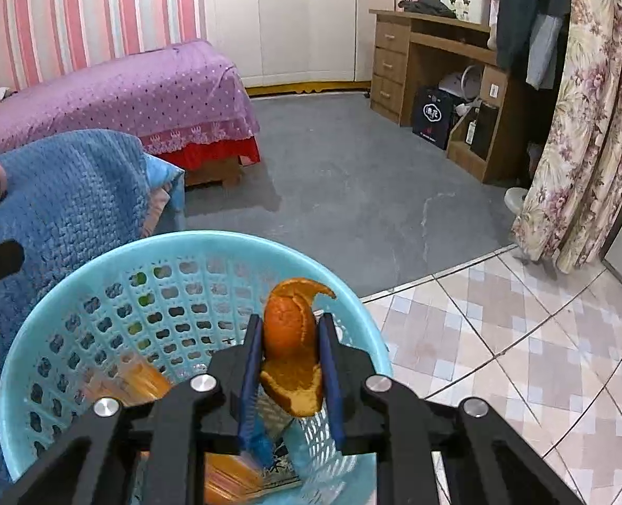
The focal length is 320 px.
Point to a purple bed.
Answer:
(120, 94)

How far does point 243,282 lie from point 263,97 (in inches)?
93.54

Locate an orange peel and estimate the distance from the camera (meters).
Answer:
(291, 345), 0.107 meters

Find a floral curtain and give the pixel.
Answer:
[592,130]

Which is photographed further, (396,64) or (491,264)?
(396,64)

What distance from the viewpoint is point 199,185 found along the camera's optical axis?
1.259 m

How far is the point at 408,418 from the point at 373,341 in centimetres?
11.3

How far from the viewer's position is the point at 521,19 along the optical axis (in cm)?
73.8

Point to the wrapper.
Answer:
[141, 385]

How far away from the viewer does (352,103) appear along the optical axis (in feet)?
7.185

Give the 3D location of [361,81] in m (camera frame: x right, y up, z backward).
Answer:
(0.453, 1.449, -2.465)

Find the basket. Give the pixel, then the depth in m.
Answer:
(42, 335), 0.168 m

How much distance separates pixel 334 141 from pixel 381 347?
5.200ft

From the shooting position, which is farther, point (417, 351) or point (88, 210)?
point (417, 351)

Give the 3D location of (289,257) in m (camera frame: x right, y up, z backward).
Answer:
(-0.015, -0.004, -0.229)

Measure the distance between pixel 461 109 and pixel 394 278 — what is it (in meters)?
1.130

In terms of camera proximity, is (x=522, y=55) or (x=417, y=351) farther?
(x=522, y=55)

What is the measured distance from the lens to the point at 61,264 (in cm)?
24.5

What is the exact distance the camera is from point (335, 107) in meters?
2.103

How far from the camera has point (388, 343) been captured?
0.745 metres

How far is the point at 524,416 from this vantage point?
1.872ft

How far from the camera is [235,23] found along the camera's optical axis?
6.037ft
